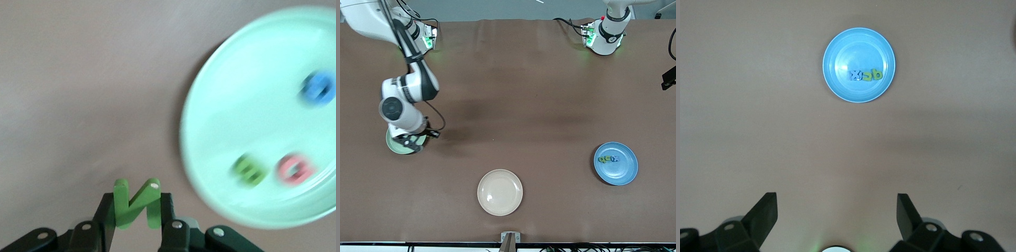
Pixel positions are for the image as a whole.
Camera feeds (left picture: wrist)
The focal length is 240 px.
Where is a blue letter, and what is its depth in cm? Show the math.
Location: (318, 88)
Opposite edges: (320, 70), (320, 104)
Apparent span = 104 - 70 = 34 px
Actual span: about 3.2 cm
Depth = focal length * actual span / apparent span = 240 * 3.2 / 34 = 22.6 cm
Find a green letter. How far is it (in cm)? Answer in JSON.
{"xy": [248, 169], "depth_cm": 23.6}
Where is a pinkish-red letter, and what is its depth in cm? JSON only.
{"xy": [295, 169], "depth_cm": 24.0}
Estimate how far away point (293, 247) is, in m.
0.27
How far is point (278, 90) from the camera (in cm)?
22.7
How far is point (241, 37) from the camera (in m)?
0.20
